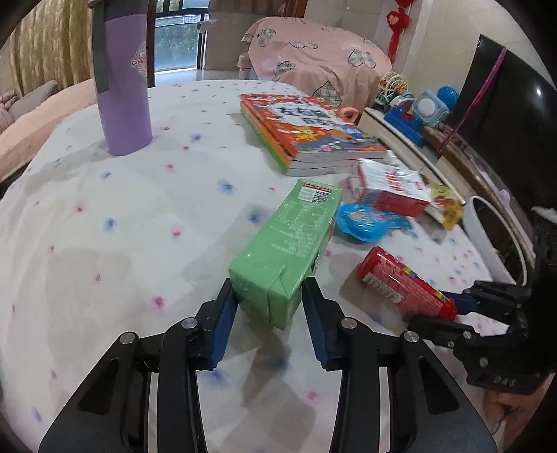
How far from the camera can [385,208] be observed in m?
0.199

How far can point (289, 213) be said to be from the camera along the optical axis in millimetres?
123

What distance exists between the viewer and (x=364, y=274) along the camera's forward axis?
0.447 ft

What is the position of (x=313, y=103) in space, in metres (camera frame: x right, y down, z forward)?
(0.077, -0.210, 0.311)

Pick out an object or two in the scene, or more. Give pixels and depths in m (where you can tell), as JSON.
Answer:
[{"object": "purple bottle", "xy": [122, 76], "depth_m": 0.133}, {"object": "white bin", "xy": [494, 237]}, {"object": "blue plastic lid", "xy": [361, 219], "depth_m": 0.176}, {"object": "green drink carton", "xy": [288, 244], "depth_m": 0.106}, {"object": "white dotted tablecloth", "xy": [139, 227], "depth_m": 0.149}]

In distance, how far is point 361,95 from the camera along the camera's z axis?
1.142m

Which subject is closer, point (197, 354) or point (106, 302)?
point (197, 354)

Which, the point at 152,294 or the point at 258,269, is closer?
the point at 258,269

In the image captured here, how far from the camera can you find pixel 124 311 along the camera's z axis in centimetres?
10.9

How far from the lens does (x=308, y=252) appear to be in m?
0.102

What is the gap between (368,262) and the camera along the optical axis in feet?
0.433

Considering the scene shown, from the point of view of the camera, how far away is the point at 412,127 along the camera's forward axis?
2.946ft

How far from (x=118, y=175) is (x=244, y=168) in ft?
0.443

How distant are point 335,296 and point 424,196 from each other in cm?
15.2

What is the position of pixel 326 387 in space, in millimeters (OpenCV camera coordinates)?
(36, 98, 102)

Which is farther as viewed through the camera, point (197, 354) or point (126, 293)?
point (126, 293)

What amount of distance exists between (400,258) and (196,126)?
0.949 feet

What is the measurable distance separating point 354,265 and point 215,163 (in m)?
0.164
